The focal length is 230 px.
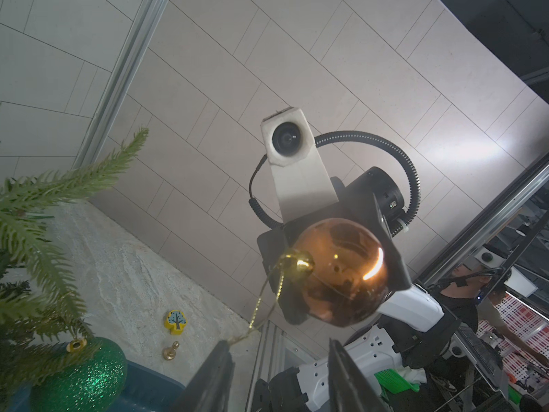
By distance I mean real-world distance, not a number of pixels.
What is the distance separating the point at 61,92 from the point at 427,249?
1.012 meters

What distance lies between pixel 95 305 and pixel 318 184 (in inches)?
20.54

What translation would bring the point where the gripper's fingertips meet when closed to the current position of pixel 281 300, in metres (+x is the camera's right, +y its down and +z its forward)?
(0.001, -0.012, 0.015)

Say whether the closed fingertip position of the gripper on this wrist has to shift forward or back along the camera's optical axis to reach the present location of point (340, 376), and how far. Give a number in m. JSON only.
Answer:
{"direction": "back", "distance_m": 0.024}

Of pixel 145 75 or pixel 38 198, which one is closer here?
pixel 38 198

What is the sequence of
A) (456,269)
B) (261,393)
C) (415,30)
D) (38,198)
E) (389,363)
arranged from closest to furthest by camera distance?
(38,198)
(389,363)
(261,393)
(415,30)
(456,269)

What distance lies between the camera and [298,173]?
18.0cm

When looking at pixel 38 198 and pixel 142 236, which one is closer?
pixel 38 198

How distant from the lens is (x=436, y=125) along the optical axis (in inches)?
23.95

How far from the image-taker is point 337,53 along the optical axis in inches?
23.48

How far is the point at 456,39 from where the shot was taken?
0.570 metres

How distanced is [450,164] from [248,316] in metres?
0.743

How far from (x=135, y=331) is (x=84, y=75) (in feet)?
1.827

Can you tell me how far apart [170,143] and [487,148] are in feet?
2.870

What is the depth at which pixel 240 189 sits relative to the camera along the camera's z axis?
0.685 m

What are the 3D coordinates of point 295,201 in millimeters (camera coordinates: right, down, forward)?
(17, -3, 186)

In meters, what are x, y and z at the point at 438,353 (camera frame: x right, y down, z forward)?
(0.278, 0.234, 0.371)

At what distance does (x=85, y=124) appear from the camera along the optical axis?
2.080ft

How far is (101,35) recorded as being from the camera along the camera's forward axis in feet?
1.776

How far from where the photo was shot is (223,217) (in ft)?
2.315

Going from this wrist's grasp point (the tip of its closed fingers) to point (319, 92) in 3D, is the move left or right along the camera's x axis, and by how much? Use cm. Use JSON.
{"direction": "right", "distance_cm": 11.7}

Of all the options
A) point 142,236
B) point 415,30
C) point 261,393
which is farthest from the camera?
point 142,236

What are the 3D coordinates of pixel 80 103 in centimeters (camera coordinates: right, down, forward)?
(-47.6, -23.5, 58.8)

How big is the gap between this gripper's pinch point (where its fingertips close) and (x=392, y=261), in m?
0.063

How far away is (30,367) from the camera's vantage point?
0.152 meters

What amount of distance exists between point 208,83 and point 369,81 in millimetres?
425

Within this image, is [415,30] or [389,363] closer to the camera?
[389,363]
